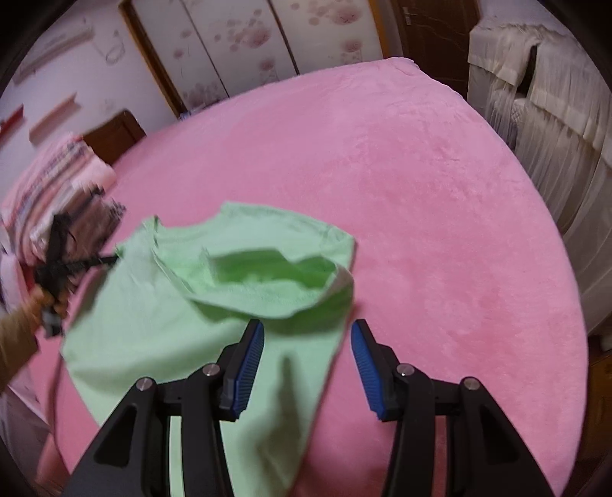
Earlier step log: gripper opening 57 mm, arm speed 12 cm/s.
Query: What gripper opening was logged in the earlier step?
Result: The logged gripper opening was 57 mm.
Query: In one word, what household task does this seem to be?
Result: Folding
Query: Kindly provide the distance between the point @ (161, 325) and the surface at (165, 378).
Result: 5.8 cm
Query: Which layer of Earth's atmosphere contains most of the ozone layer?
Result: The stratosphere
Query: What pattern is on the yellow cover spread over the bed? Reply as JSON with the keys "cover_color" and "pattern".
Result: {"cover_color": "pink, not yellow", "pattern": "none, it looks plain"}
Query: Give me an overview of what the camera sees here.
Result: A light green piece of fabric lies partly bunched up on a bed with a pink cover, in front of two dark gripper fingers with blue pads. At the left, a hand holds another dark device near the fabric's edge, with a pile of folded bedding behind it. Sliding doors with a floral pattern, a brown door and a white lacy drape are in the background.
